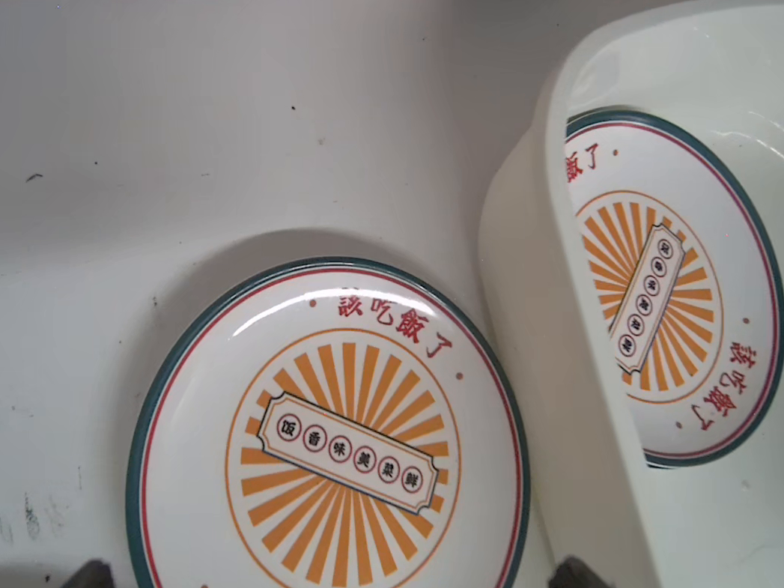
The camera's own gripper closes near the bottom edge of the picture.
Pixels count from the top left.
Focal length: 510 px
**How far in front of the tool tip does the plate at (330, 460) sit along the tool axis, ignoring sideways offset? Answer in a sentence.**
The remaining forward travel before the fingers are even with the plate at (330, 460) is 114 millimeters.

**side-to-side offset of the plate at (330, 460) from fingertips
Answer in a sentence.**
To line the gripper up with the plate at (330, 460), it needs to move 3 millimeters to the right.

